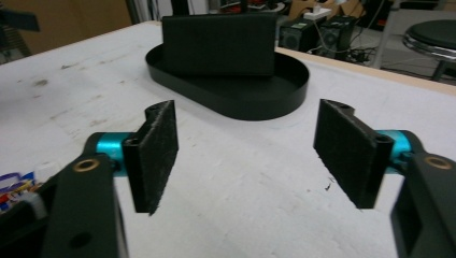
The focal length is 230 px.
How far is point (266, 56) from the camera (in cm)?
35.7
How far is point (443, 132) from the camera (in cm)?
25.7
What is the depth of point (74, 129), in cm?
30.4
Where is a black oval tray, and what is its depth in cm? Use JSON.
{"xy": [242, 92], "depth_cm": 34.7}
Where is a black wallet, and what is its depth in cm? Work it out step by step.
Location: (215, 44)
Opposite edges: (164, 44), (273, 44)
Size in the image = 273 - 164 = 109 px
True size: about 17.9 cm
Distance from the camera = focal length * true size / size in the image = 230 * 17.9 / 109 = 37.8 cm
